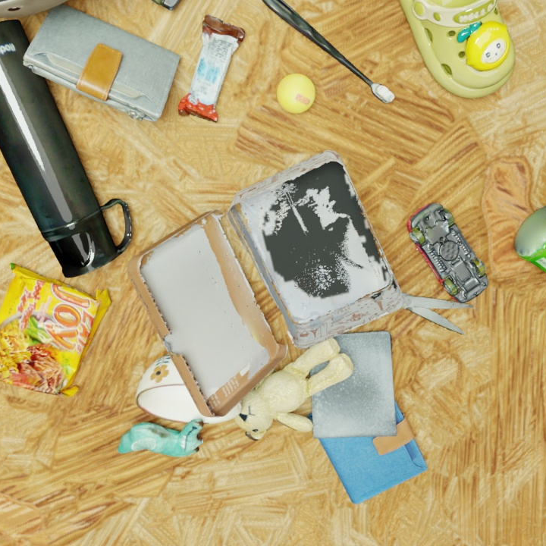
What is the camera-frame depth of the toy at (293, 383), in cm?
77.1
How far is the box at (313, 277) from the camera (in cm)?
71.5
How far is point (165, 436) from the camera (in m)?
0.765
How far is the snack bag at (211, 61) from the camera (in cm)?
71.1
